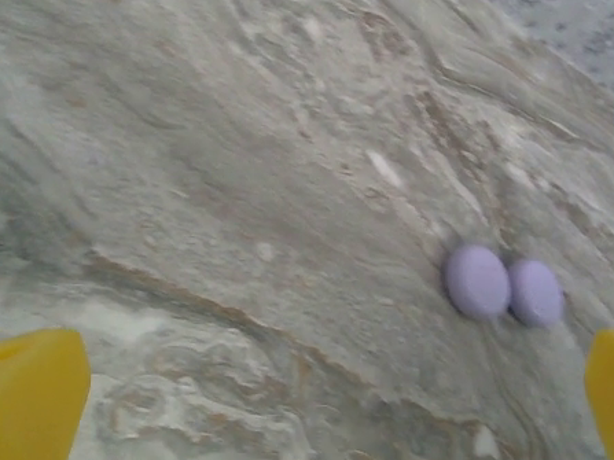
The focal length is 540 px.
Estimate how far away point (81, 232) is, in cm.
23.9
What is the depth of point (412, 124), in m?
0.404
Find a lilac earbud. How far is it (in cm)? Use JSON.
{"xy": [475, 273], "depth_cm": 34.7}
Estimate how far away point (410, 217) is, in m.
0.361
